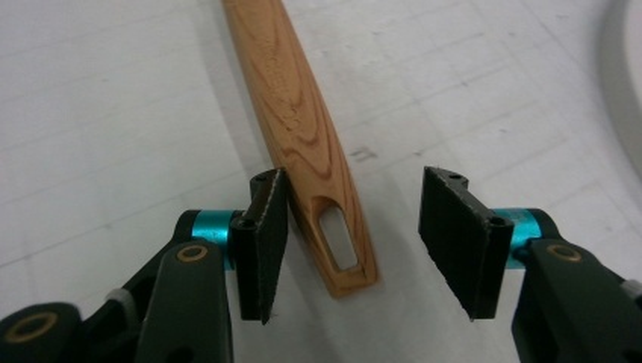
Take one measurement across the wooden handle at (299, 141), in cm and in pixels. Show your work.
True span ≈ 2.0 cm
Endpoints: (269, 153), (333, 128)
Span in the image = √((333 - 269)² + (153 - 128)²) = 69 px
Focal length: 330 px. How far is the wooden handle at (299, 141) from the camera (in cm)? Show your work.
Distance from the camera = focal length · true span / span in the image = 330 · 2.0 / 69 = 9.6 cm
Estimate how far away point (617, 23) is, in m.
0.146
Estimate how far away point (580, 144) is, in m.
0.130
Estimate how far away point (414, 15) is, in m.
0.147
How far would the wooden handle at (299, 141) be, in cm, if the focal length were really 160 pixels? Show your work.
Distance from the camera = focal length · true span / span in the image = 160 · 2.0 / 69 = 4.6 cm
